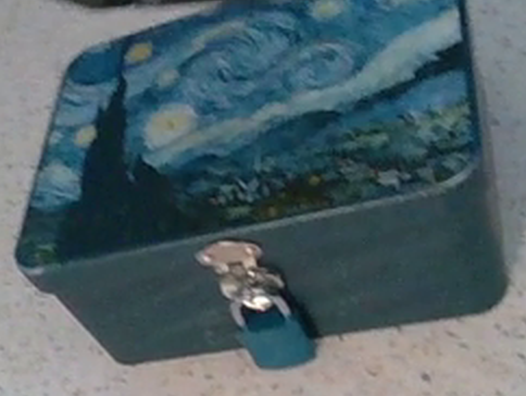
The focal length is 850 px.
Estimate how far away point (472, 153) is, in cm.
26.0
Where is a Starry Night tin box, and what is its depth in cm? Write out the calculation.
Position in the image: (266, 181)
Opposite edges: (17, 251), (479, 119)
Apparent size = √((479 - 17)² + (251 - 119)²) = 480 px
Physical size ≈ 17.3 cm
Distance = focal length · physical size / apparent size = 850 · 17.3 / 480 = 30.6 cm
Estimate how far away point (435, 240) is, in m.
0.279
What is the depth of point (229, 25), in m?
0.349
